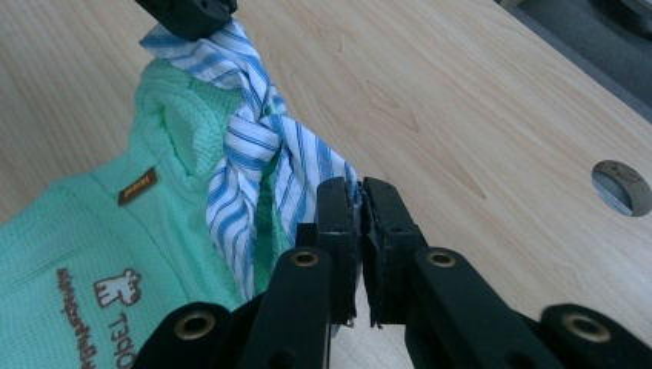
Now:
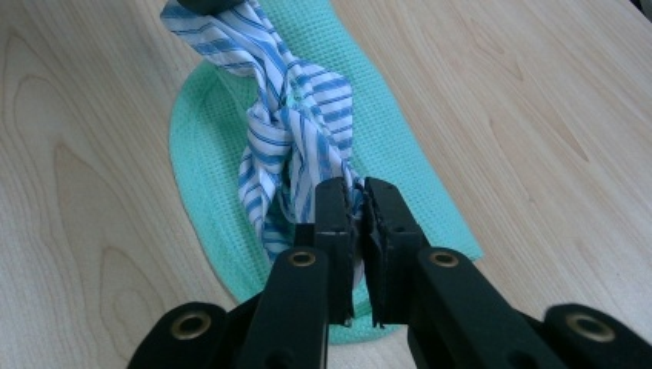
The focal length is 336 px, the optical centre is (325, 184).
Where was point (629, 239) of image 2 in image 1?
[528, 268]
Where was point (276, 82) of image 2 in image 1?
moved
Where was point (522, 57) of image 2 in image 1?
[417, 107]
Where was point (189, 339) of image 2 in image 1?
on the gripper
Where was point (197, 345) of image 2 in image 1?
on the gripper
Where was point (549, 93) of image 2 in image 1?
[446, 137]
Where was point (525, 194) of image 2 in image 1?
hidden
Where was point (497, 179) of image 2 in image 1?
hidden
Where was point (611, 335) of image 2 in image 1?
on the gripper
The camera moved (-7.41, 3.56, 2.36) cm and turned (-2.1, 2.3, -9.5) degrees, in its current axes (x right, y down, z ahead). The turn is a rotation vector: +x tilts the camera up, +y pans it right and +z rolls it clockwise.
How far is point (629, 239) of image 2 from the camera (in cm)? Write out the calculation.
Match in image 1: (528, 268)
Lens distortion: small
Corrected for the turn = (528, 268) rotated by (2.1, -2.3, 9.5) degrees = (493, 284)
Disparity in x = 493 - 629 = -136 px
Pixels from centre = 493 - 325 = 168 px
Depth = (focal length * move right - pixels from centre * move ahead) / disparity = (336 * (-7.41) - 168 * 2.36) / (-136) = (-2489.76 - 396.48) / (-136) = -2886.24 / (-136) = 21.2 cm
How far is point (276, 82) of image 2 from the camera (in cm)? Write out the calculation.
Match in image 1: it moved, so can't triangulate
Estimated depth: about 10.4 cm
